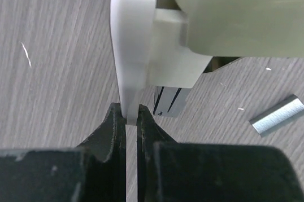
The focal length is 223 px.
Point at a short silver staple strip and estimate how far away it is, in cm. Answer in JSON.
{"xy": [279, 120], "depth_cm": 15.8}
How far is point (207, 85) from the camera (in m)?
0.171
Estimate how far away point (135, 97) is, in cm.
9.0
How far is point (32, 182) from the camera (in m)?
0.031
